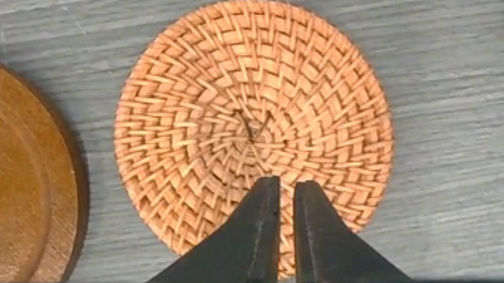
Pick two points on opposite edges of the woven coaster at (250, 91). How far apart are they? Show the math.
True size ≈ 9.6 cm
Edge pixels: (138, 212), (365, 60)
Size in the image = √((365 − 138)² + (212 − 60)²) = 273 px
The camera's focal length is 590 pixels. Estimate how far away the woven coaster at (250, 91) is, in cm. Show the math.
Depth = focal length × true size ÷ size in the image = 590 × 9.6 ÷ 273 = 20.7 cm
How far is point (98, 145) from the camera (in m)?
0.210
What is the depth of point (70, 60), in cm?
21.1
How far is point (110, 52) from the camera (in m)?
0.211
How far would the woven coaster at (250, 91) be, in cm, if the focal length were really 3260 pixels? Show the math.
Depth = focal length × true size ÷ size in the image = 3260 × 9.6 ÷ 273 = 114.6 cm
